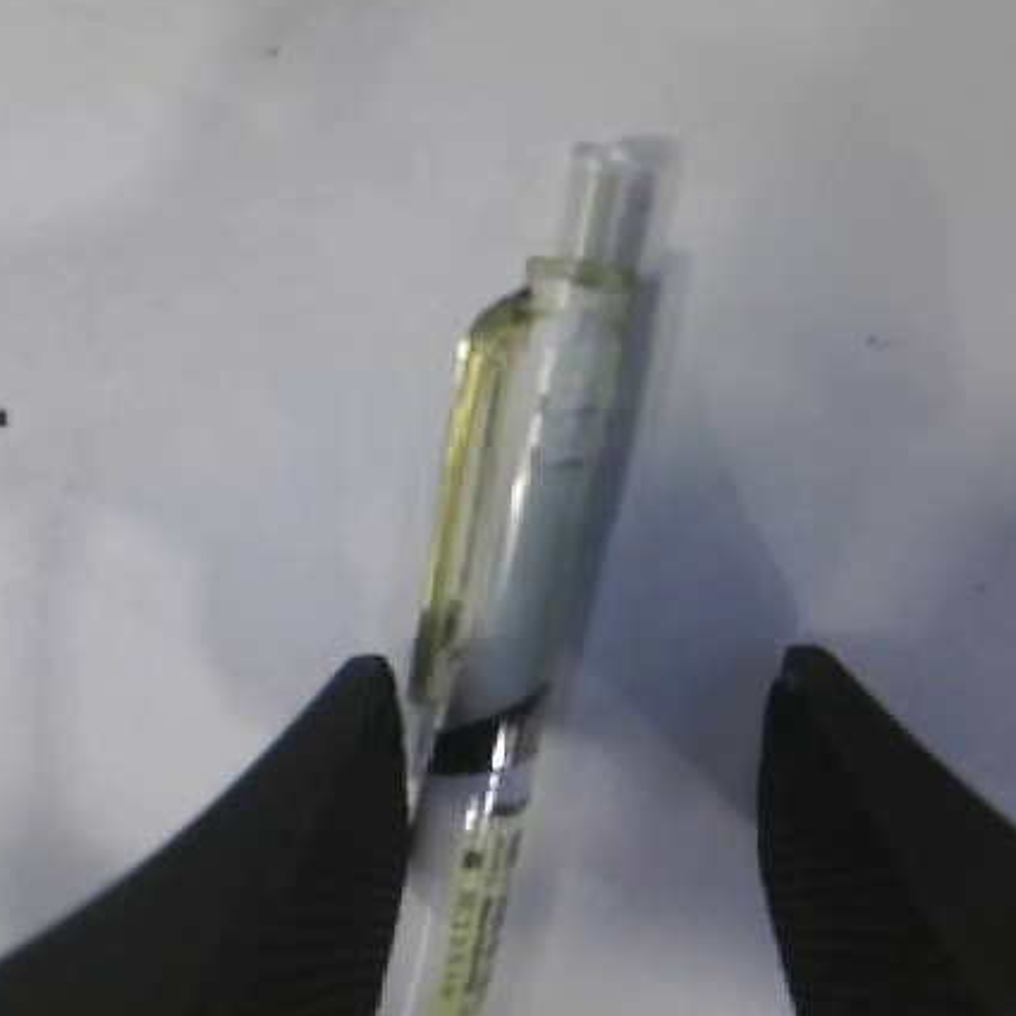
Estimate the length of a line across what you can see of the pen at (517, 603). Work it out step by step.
True span ≈ 1.6 cm
Edge pixels: (426, 590), (577, 613)
Span in pixels = √((577 - 426)² + (613 - 590)²) = 153 px
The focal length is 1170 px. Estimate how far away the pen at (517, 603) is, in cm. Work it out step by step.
Depth = focal length · true span / span in pixels = 1170 · 1.6 / 153 = 12.2 cm
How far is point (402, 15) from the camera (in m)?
0.116
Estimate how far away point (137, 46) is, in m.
0.121
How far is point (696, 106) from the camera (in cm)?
11.3
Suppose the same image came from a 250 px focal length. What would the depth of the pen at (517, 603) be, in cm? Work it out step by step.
Depth = focal length · true span / span in pixels = 250 · 1.6 / 153 = 2.6 cm
